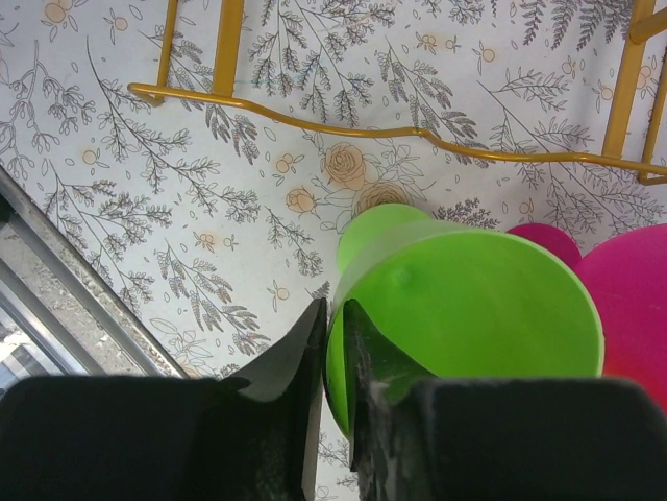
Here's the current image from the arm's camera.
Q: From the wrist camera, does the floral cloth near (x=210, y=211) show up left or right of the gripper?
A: Left.
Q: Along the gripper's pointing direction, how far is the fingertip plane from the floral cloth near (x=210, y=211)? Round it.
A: 0.12 metres.
